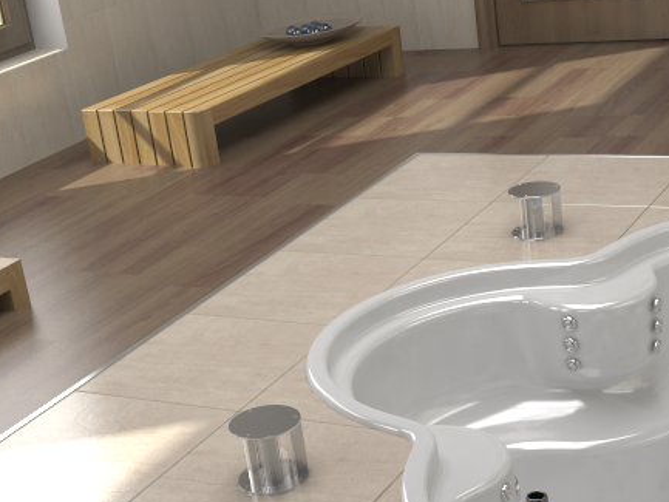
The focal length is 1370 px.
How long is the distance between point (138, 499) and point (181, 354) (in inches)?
29.6

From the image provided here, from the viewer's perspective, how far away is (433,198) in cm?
447

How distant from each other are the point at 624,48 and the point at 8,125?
2704 mm

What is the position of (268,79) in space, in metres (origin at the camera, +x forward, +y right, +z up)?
(5.54, -0.27, 0.69)

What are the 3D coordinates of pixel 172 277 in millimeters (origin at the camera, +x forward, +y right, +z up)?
(4095, -487, -79)

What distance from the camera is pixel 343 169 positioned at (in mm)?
4952

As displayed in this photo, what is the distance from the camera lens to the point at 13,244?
4.64 meters

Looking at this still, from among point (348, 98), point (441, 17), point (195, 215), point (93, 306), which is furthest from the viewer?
point (441, 17)

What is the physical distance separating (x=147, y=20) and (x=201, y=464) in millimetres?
3781

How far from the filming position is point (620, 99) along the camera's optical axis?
5.33 metres

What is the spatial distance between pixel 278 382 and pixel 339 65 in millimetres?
2850

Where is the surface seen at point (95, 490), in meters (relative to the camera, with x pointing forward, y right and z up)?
(2.87, -0.51, -0.51)

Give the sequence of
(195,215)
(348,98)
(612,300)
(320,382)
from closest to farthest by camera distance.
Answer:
(320,382) → (612,300) → (195,215) → (348,98)

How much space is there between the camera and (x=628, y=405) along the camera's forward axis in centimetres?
373

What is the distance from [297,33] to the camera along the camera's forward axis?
20.1ft

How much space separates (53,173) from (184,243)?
1307mm

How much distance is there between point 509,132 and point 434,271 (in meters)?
1.41

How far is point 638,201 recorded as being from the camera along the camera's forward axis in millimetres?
4161

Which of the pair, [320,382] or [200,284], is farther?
[200,284]

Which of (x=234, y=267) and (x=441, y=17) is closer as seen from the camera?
(x=234, y=267)

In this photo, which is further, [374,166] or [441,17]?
[441,17]

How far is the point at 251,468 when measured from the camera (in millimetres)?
2739

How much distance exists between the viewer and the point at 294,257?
4.12m
